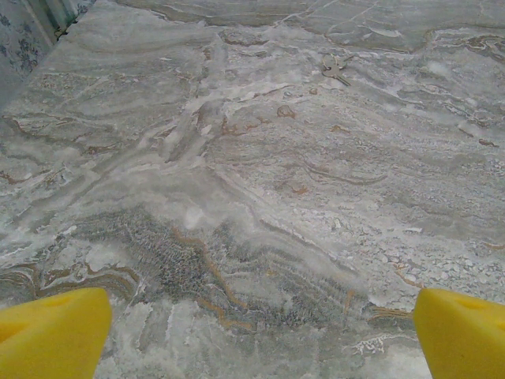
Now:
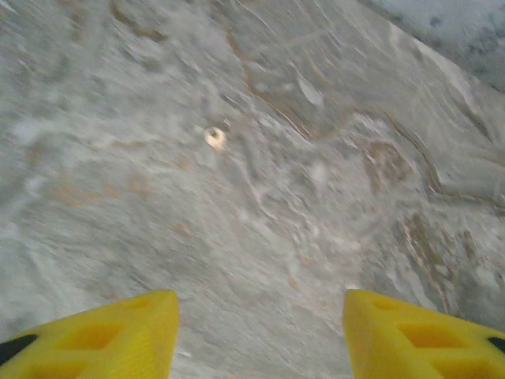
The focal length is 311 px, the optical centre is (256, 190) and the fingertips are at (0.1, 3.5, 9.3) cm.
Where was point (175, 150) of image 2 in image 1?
[304, 86]
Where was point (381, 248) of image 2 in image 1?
out of view
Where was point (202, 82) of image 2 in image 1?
[302, 51]
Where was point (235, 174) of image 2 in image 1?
[362, 86]
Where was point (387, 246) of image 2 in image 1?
out of view
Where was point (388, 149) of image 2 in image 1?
[489, 38]
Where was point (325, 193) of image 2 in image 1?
[455, 77]
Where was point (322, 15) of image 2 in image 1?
[363, 2]
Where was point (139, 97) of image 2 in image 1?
[262, 69]
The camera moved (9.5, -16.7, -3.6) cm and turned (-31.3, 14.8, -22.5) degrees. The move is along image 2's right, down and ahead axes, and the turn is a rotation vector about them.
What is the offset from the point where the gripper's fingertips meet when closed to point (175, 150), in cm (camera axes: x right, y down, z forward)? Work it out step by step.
Same point in image 1: (304, 86)
Lens distortion: small
Without the rotation = (304, 86) rotated by (31.3, -14.8, 22.5) degrees = (319, -138)
Parallax in y = -138 - 150 = -288 px
Pixels from centre = -138 - 190 = -328 px
Depth = (focal length × move down - pixels from centre × move ahead) / parallax = (311 × (-16.7) - (-328) × (-3.6)) / (-288) = (-5193.7 - 1180.8) / (-288) = -6374.5 / (-288) = 22.1 cm
Right of the camera = (x - centre x) × depth / focal length = (175 - 256) × 22.1 / 311 = -5.8 cm
Down from the camera = (y - centre y) × depth / focal length = (150 - 190) × 22.1 / 311 = -2.8 cm
From the fingertips = (right, down, depth) - fingertips = (-5.8, -2.8, 22.1) - (0.1, 3.5, 9.3) = (-5.9, -6.3, 12.8) cm
Is that point where the fingertips would close? no
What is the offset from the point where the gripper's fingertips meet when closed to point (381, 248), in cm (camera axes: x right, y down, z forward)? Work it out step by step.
Same point in image 1: out of view, so can't triangulate
Depth ≈ 27.3 cm
Right of the camera ≈ 11.1 cm
Down from the camera ≈ 5.2 cm
From the fingertips = (right, down, depth) - fingertips = (11.1, 5.2, 27.3) - (0.1, 3.5, 9.3) = (11.0, 1.7, 18.0) cm
Is that point where the fingertips would close? no
